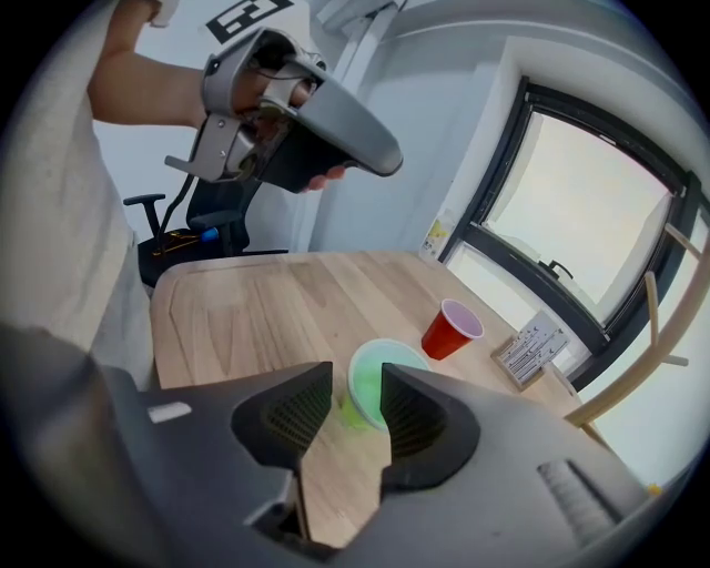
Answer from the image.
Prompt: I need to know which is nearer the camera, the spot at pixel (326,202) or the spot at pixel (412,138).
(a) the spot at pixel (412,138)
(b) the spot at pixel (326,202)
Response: a

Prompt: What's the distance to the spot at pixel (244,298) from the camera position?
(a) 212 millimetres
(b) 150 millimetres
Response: a

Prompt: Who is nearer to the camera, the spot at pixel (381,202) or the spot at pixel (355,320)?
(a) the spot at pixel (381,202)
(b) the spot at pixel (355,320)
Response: b

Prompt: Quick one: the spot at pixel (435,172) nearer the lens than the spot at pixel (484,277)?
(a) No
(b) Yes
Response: b

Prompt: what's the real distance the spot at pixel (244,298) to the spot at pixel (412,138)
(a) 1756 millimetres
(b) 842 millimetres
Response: b

